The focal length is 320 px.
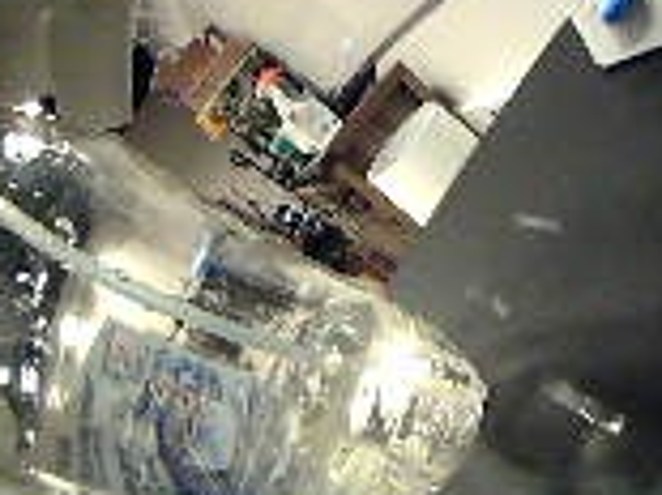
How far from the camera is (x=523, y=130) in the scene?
0.27 m

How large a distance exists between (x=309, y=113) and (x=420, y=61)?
402 millimetres

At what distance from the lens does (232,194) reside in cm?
543.2

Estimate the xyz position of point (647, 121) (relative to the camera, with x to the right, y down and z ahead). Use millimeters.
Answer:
(202, -96, 138)

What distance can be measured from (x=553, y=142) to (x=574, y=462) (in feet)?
0.79

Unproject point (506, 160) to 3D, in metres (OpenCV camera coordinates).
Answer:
(0.157, -0.087, 0.265)

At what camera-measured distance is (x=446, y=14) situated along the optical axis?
710 millimetres

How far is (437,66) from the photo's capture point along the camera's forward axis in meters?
0.92

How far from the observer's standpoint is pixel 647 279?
0.10 m

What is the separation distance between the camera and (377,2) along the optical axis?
84.1 cm

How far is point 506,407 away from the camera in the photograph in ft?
0.47

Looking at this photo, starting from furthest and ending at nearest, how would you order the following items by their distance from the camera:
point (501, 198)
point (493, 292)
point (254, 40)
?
point (254, 40)
point (501, 198)
point (493, 292)

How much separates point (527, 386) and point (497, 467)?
48mm

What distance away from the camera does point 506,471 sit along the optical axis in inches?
4.86

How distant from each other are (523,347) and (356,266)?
159.4 centimetres

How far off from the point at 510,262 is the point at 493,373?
0.08m

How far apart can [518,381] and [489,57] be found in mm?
892

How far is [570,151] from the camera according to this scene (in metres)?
0.19

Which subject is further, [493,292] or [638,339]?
[493,292]

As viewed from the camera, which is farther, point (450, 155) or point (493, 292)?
point (450, 155)

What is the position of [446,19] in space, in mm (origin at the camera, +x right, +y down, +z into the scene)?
(247, -620, 724)

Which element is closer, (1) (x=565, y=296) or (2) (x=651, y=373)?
(2) (x=651, y=373)

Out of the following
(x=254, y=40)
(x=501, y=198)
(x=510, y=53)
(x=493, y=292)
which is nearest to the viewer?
(x=493, y=292)
